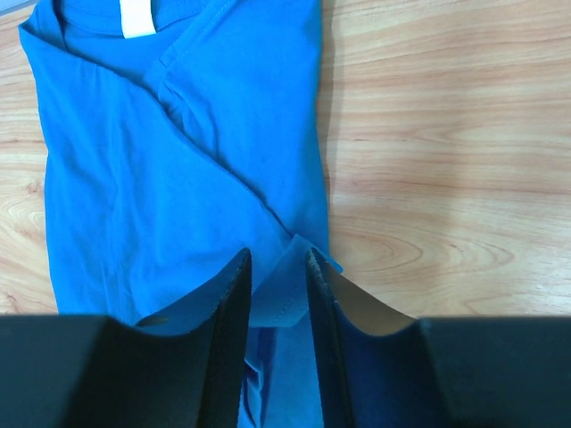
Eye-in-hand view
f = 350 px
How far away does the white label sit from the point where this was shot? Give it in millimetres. That's 189 mm.
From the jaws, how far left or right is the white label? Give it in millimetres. My estimate is 79 mm to the left.
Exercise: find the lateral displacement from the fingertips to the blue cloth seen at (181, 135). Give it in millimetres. 52 mm to the left.
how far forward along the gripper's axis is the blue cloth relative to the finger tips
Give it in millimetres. Looks like 67 mm.
